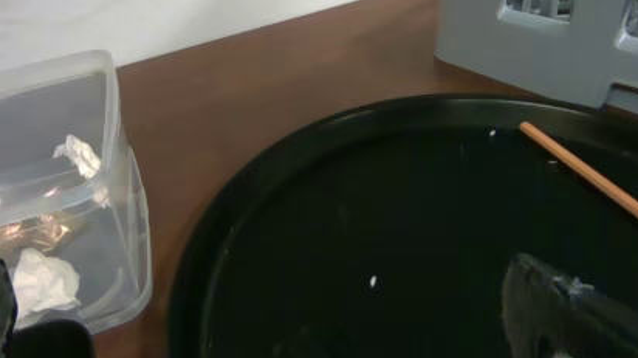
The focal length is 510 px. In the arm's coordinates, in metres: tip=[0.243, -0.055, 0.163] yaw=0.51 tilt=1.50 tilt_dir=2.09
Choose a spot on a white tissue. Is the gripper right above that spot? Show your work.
White tissue: pixel (45, 276)
Spot straight below the gripper: below the picture
Offset right in the picture ≈ -0.145 m
Offset up in the picture ≈ 0.135 m
Picture right, in the arm's axes = (cos(yaw), sin(yaw)) = (cos(0.51), sin(0.51)) = (0.873, 0.488)
Picture up, in the arm's axes = (-sin(yaw), cos(yaw)) = (-0.488, 0.873)
Move = offset right * picture right + offset up * picture up = -0.145 * (0.873, 0.488) + 0.135 * (-0.488, 0.873) = (-0.192, 0.047) m
New position = tip + move = (0.243, -0.055) + (-0.192, 0.047) = (0.051, -0.008) m
Length of the move = sqrt((-0.192)^2 + 0.047^2) = 0.198 m
Lined up (within 0.02 m)? 0.198 >= 0.02, so no
